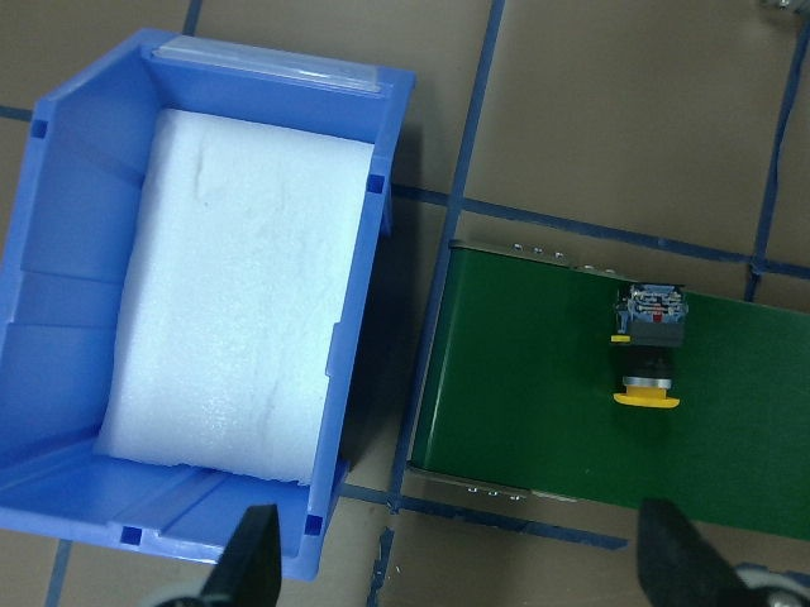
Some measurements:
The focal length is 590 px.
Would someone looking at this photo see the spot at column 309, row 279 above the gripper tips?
Yes.
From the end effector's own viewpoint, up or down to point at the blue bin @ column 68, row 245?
Up.
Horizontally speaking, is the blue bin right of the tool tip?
No.
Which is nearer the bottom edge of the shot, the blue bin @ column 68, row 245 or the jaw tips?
The jaw tips.
